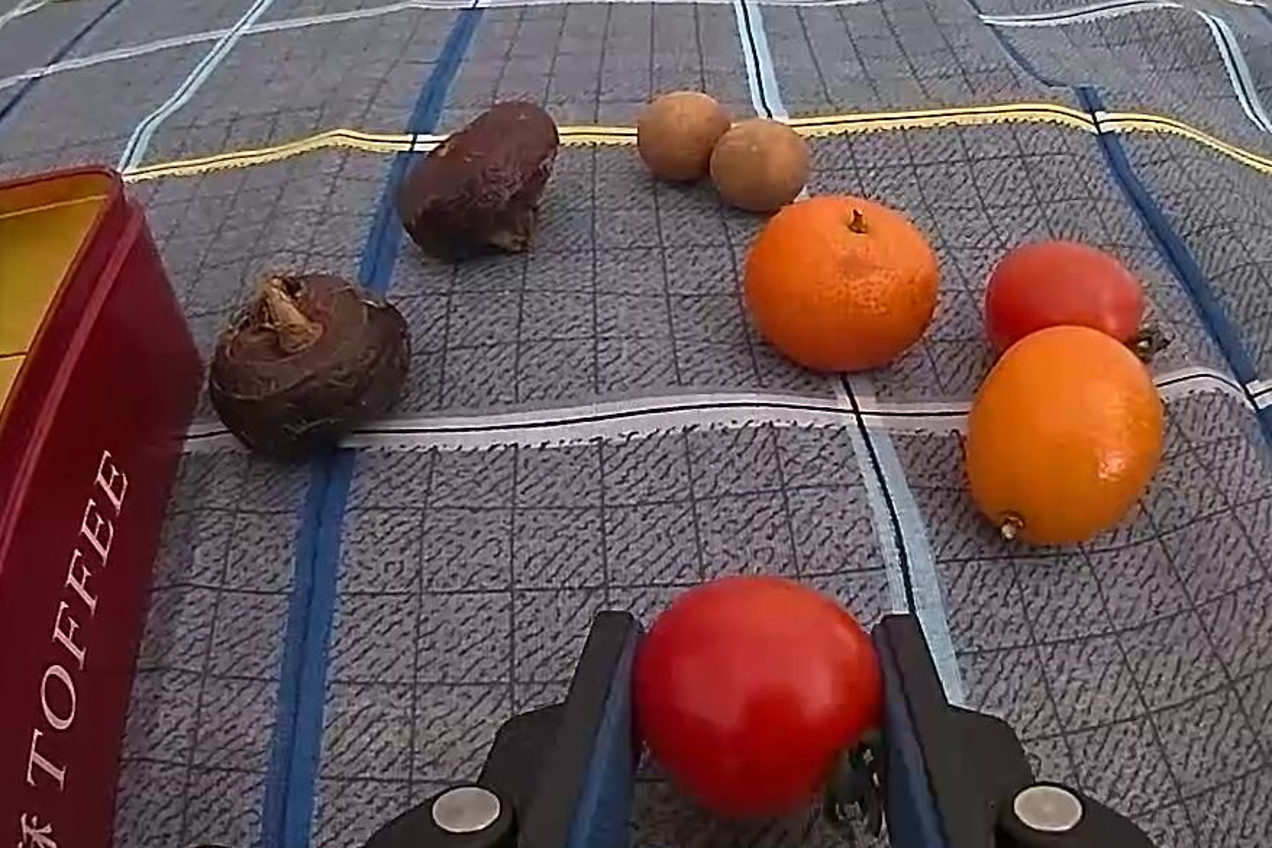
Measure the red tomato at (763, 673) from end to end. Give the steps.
True size ≈ 2.9 cm
Edges: (675, 780), (826, 598)
Size in the image = √((826 − 675)² + (780 − 598)²) = 236 px
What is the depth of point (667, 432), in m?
0.170
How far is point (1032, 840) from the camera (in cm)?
7.2
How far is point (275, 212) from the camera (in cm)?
21.1
